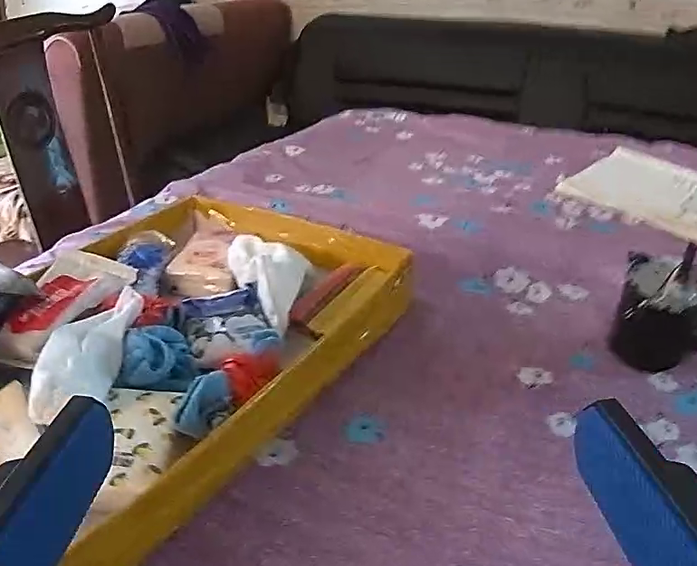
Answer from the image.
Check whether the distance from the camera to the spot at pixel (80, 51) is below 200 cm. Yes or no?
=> Yes
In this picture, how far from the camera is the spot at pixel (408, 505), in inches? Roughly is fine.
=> About 10 in
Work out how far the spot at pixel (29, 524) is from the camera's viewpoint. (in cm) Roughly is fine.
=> About 7 cm
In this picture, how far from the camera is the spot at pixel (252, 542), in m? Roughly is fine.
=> About 0.24 m
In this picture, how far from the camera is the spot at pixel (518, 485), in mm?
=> About 266 mm
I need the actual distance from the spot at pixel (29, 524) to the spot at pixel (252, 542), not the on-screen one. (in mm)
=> About 191 mm
